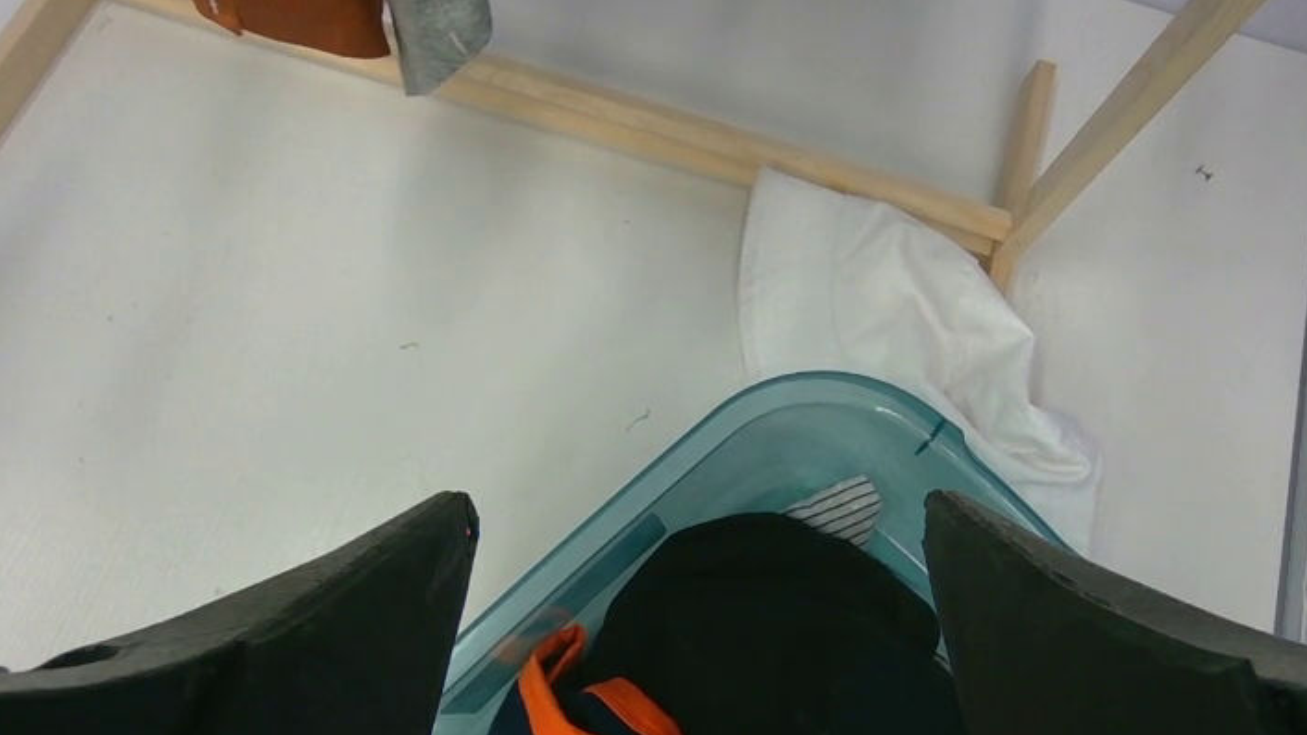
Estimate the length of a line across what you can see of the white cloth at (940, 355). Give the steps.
Actual span: about 19.6 cm
Edges: (743, 251), (1080, 429)
Apparent span = sqrt((1080 - 743)^2 + (429 - 251)^2) = 381 px
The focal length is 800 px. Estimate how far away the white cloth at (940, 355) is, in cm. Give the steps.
Depth = focal length * actual span / apparent span = 800 * 19.6 / 381 = 41.2 cm
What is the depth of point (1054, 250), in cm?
48.9
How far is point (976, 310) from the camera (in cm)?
41.8
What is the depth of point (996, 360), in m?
0.411
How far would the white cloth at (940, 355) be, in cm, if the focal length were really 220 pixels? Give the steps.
Depth = focal length * actual span / apparent span = 220 * 19.6 / 381 = 11.3 cm
